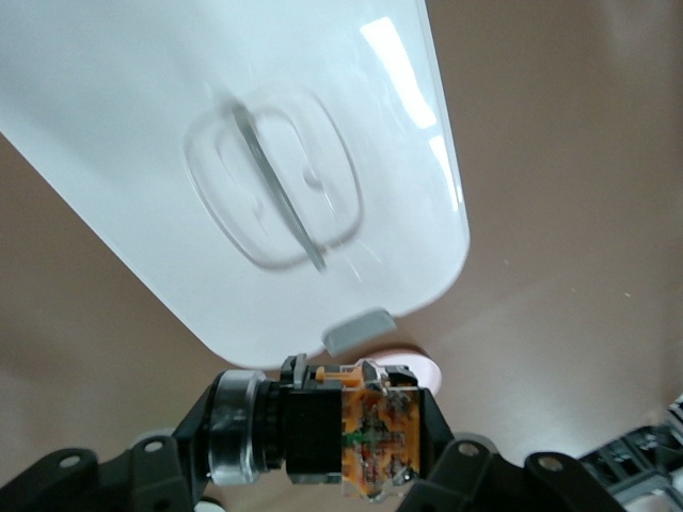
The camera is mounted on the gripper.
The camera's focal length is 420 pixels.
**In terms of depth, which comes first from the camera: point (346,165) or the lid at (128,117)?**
The lid at (128,117)

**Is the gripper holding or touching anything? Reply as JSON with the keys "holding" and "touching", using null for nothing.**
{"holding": null, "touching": null}

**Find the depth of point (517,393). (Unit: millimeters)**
807 mm

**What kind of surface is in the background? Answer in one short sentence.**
It is a smooth, slightly shiny brown surface.

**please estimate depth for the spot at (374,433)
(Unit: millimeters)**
122 mm

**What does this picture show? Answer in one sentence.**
A glossy white plastic object with rounded corners, a recessed panel and a grey bar across it is seen above black mechanical parts and a clear-cased orange component.

